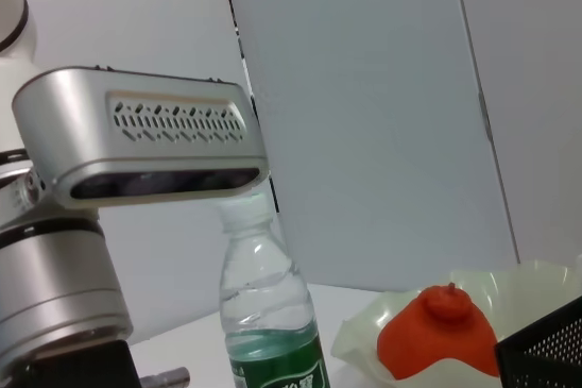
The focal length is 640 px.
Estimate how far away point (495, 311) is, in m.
0.550
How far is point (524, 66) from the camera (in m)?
0.581
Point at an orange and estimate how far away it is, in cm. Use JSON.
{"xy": [435, 339], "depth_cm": 45.7}
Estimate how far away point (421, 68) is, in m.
0.680
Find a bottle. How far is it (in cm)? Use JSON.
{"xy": [261, 309], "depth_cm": 40.2}
